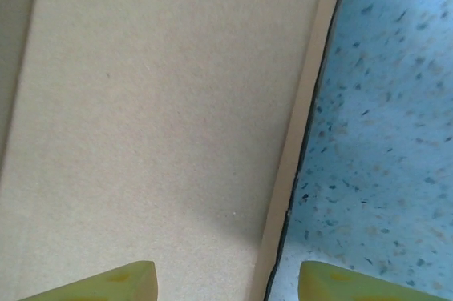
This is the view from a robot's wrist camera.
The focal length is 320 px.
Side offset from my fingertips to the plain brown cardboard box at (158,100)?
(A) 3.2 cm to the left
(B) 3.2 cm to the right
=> (A) 3.2 cm to the left
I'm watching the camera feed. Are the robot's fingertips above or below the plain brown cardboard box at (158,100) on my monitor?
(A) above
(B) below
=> (B) below
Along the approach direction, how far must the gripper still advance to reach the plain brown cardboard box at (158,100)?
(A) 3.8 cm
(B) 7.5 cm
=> (B) 7.5 cm
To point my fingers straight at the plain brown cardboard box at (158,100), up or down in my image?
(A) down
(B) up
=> (B) up
